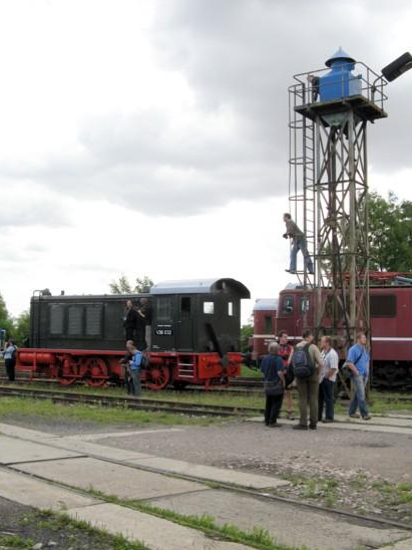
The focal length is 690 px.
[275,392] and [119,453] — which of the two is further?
[275,392]

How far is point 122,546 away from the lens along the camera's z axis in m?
5.57

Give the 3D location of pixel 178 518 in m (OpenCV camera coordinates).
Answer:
(-0.25, 2.22, 6.34)

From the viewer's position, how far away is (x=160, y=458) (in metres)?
9.66

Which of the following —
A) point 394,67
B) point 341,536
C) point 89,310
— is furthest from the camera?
point 89,310

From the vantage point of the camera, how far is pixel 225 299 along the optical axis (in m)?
22.9

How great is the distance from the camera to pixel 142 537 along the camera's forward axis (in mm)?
5765

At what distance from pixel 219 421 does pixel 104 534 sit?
8398 mm

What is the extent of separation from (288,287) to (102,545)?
20.7 metres

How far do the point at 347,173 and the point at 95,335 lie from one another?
35.9 ft

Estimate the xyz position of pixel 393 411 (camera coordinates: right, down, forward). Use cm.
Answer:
(428, 312, 1581)

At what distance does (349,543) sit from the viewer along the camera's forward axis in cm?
590

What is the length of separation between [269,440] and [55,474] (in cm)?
432

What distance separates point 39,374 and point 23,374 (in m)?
4.17

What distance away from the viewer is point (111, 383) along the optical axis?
2453 centimetres

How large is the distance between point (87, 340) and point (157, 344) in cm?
319

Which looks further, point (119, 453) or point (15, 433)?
point (15, 433)

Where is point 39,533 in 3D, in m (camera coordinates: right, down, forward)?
(-1.43, 2.22, 5.98)

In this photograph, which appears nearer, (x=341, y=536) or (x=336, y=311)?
(x=341, y=536)

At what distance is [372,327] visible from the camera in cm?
2309

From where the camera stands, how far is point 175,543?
562 cm

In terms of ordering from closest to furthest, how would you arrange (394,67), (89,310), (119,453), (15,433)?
1. (119,453)
2. (15,433)
3. (394,67)
4. (89,310)

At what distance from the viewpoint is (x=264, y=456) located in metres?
9.92
